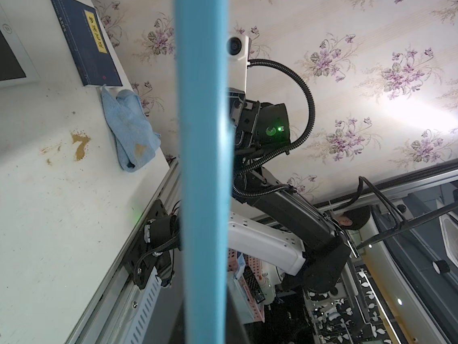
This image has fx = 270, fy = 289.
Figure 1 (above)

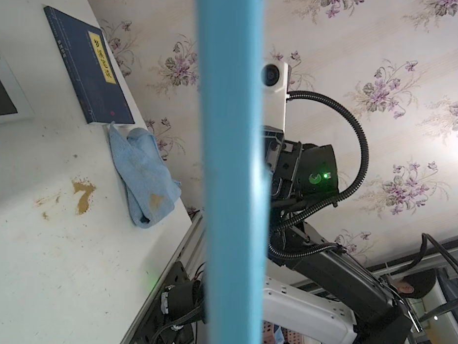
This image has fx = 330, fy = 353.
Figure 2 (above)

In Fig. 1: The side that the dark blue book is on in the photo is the left.
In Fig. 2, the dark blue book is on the left.
